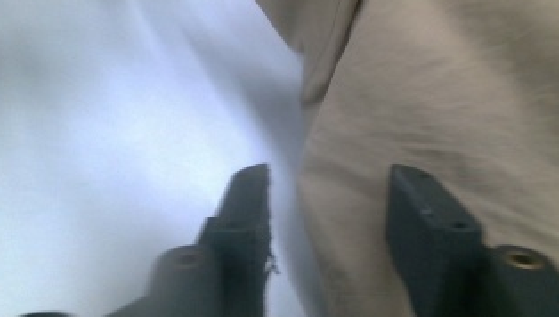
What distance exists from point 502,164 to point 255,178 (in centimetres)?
7.2

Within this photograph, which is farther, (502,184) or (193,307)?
(502,184)

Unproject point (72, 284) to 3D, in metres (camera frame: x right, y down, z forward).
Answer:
(-0.066, 0.040, 0.123)

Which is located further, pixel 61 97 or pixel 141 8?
pixel 141 8

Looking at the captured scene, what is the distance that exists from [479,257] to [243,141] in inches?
4.30

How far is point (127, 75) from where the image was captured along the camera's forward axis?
172 millimetres

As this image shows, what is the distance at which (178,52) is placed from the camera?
0.18 meters

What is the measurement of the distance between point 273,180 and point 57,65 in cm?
10.5

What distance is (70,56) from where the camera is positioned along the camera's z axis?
173mm

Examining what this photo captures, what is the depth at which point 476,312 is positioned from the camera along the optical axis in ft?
0.22

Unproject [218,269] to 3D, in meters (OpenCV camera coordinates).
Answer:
(-0.011, 0.020, 0.070)

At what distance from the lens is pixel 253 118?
6.62 inches

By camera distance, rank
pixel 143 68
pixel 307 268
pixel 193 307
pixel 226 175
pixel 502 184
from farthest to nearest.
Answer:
1. pixel 143 68
2. pixel 226 175
3. pixel 307 268
4. pixel 502 184
5. pixel 193 307

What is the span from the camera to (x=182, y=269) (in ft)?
0.22

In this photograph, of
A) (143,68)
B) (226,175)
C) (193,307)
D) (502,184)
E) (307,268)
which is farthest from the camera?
(143,68)

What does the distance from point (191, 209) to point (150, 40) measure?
9.0 cm

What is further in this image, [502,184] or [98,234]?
[98,234]

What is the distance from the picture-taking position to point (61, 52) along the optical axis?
0.17 metres

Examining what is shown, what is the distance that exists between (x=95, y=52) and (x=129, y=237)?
0.297 ft

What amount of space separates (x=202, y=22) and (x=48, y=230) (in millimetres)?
119

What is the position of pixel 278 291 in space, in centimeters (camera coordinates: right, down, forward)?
(0.0, 4.5, 12.9)

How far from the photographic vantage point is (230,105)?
17.0 centimetres

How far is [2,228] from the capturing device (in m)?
0.13
